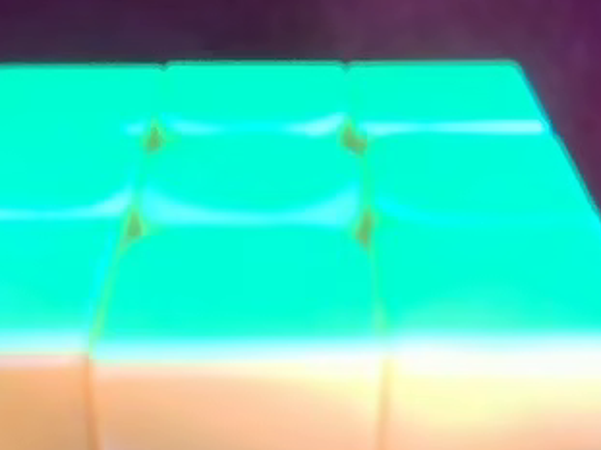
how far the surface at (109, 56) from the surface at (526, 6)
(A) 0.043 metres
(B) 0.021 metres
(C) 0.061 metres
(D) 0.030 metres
(C)
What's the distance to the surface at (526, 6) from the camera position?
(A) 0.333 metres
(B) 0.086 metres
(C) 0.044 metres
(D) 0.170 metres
(D)
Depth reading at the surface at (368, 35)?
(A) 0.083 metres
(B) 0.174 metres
(B)
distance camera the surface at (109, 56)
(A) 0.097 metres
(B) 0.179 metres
(B)
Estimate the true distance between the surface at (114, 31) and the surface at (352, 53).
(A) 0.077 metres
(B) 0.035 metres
(B)
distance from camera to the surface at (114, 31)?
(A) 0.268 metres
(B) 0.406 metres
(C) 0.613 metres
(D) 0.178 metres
(D)
